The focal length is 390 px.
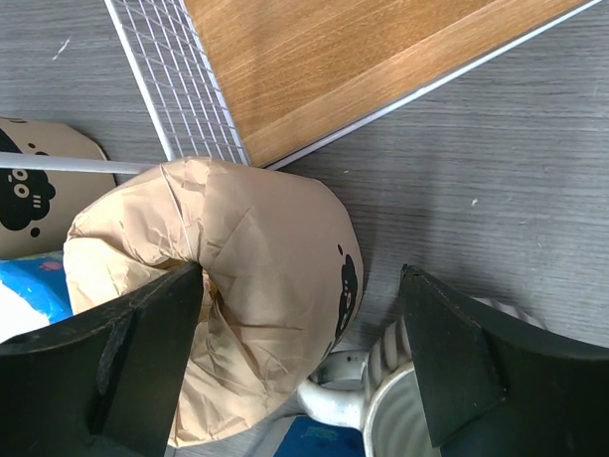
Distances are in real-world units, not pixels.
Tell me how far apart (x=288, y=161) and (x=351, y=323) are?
0.333 feet

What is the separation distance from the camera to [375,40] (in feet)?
0.67

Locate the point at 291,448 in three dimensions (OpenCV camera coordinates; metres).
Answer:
(-0.007, 0.127, 0.223)

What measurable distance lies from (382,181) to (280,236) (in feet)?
0.34

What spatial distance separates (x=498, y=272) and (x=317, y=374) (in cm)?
11.1

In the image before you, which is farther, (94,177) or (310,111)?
(94,177)

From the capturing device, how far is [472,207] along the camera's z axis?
209mm

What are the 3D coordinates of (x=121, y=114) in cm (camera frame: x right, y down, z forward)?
(-13.1, -8.1, 27.6)

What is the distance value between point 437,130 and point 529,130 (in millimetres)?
45

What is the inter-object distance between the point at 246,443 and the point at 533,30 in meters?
0.30

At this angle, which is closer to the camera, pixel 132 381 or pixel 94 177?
pixel 132 381

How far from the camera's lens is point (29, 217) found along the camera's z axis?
22.0 centimetres

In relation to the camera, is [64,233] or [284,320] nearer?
[284,320]

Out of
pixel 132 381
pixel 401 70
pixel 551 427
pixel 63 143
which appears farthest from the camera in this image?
pixel 63 143

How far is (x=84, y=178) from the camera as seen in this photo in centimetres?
25.7

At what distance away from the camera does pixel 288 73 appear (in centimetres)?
22.1

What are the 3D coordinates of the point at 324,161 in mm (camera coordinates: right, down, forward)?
(12, -40, 232)

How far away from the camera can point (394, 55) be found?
0.20m

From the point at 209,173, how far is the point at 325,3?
135mm

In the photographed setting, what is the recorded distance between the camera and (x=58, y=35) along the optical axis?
0.29 meters

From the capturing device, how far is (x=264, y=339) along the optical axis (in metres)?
0.13

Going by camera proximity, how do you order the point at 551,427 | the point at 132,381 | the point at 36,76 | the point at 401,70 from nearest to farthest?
the point at 551,427 < the point at 132,381 < the point at 401,70 < the point at 36,76

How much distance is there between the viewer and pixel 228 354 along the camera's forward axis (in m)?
0.13
